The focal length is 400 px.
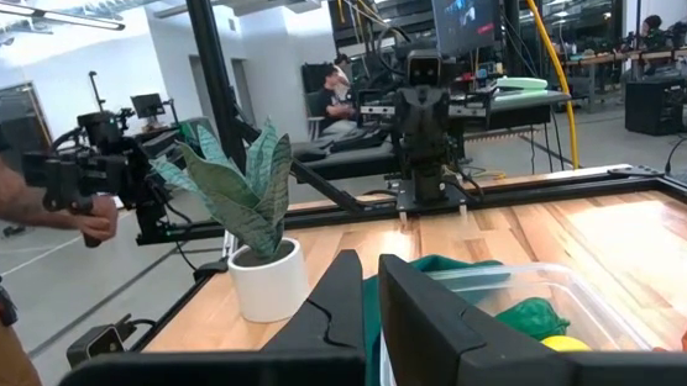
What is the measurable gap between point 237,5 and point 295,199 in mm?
4656

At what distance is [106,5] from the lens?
4279mm

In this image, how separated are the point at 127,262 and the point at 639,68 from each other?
5.091 metres

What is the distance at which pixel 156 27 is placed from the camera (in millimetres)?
4658

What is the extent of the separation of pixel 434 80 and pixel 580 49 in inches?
200.53

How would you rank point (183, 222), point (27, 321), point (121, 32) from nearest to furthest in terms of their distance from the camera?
point (183, 222)
point (27, 321)
point (121, 32)

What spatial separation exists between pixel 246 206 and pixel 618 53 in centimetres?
500.7

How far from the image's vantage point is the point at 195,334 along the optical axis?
18.97 inches

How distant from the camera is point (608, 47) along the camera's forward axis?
4.638 m

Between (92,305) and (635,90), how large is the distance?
4.985 metres

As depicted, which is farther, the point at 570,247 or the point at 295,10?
the point at 295,10

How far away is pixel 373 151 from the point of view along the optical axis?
1135 mm

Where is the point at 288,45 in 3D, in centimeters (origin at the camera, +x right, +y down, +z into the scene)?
(-68.8, -183.6, 497.3)

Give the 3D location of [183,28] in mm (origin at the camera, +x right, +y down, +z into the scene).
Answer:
(-2035, -2084, 5010)

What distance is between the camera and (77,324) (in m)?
2.252

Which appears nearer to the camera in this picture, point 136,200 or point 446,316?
point 446,316

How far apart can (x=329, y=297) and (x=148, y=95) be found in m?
4.928

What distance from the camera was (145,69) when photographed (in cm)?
465.8

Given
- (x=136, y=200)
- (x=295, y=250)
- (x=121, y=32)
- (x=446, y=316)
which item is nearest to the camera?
(x=446, y=316)

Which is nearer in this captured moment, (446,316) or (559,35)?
(446,316)

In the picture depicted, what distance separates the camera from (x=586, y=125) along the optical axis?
4.734 meters

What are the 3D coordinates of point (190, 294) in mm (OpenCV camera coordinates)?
(-235, 156, 600)

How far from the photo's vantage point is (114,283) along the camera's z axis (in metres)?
2.754
